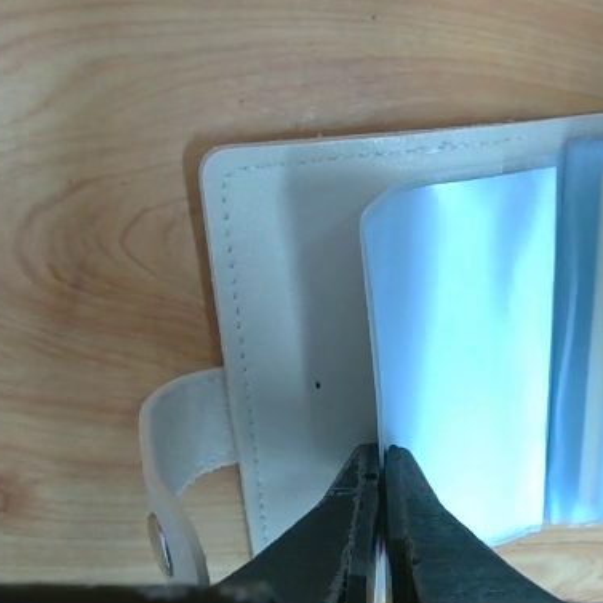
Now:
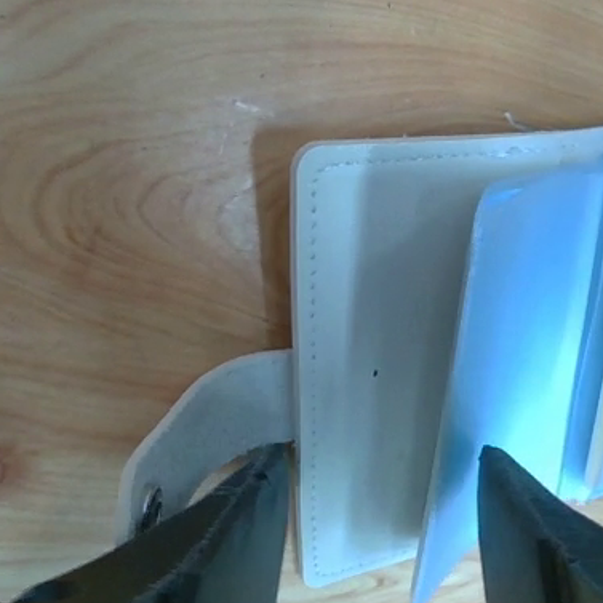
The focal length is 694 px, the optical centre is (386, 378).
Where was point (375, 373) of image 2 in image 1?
moved
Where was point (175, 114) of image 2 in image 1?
[152, 147]
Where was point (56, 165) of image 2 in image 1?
[36, 206]
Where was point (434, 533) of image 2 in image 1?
hidden
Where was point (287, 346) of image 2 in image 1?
moved
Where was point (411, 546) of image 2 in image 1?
hidden
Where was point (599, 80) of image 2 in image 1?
out of view
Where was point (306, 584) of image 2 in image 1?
hidden
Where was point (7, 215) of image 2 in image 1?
out of view
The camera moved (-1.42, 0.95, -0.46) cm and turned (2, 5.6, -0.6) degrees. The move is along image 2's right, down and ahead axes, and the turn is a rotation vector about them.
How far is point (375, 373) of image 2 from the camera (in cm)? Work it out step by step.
Match in image 1: it moved, so can't triangulate
Estimated depth ≈ 15.2 cm
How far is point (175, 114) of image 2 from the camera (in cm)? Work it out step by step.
Match in image 1: (152, 147)
Lens distortion: small
Corrected for the turn = (152, 147) rotated by (-2, -5.6, 0.6) degrees = (79, 162)
Shift in x = 79 - 175 = -96 px
Pixels from centre = 79 - 386 = -307 px
Depth = (focal length · move right - pixels from centre · move ahead) / shift = (694 · (-1.42) - (-307) · (-0.46)) / (-96) = (-985.48 - 141.22) / (-96) = -1126.7 / (-96) = 11.7 cm
